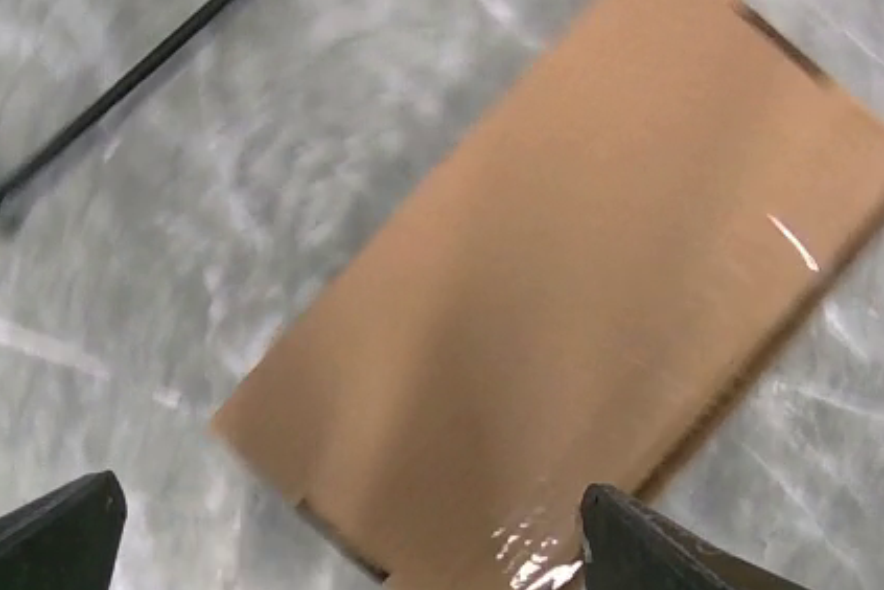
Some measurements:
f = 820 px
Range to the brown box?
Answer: Roughly 0.213 m from the viewpoint.
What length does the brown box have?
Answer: It's about 0.177 m long.
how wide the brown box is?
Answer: It measures about 0.098 m.
